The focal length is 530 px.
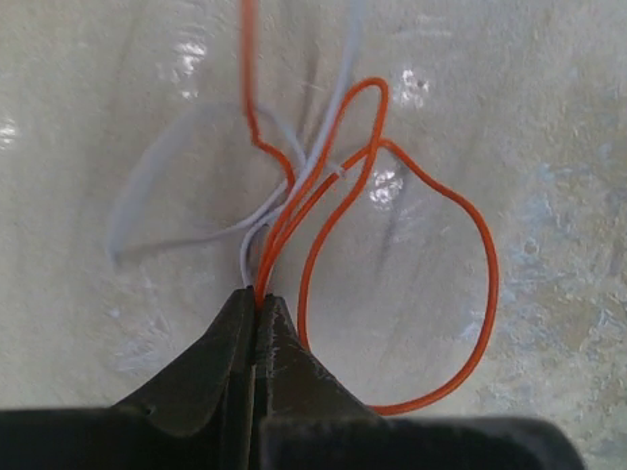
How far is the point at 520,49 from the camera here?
0.127 m

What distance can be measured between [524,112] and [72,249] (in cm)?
12.9

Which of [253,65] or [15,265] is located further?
[15,265]

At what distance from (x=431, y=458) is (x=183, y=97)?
11.6 cm

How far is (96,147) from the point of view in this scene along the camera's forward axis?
0.135 metres

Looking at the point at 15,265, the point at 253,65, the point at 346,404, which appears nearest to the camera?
the point at 346,404

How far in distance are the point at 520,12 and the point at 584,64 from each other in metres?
0.021

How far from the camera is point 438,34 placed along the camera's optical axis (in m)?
0.125

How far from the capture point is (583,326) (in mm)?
164

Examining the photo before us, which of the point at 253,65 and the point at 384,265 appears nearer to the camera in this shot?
the point at 253,65

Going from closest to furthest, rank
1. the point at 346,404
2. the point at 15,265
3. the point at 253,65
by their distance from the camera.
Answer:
the point at 346,404 → the point at 253,65 → the point at 15,265

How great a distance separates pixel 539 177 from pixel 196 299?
4.03 inches

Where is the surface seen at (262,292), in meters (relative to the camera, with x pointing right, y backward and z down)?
(-0.015, -0.151, 0.016)

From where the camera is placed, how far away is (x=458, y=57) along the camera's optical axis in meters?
0.127

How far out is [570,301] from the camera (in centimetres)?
16.0

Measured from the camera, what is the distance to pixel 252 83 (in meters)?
0.129

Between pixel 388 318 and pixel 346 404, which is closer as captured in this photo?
pixel 346 404

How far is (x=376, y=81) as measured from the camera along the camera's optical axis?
12.9 cm

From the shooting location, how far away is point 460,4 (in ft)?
0.400

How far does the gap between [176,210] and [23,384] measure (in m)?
0.086

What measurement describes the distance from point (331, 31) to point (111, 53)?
54 millimetres

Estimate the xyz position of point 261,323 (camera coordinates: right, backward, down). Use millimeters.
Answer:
(-11, -113, 19)

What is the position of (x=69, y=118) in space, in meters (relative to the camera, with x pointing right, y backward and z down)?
(-0.063, -0.131, -0.030)
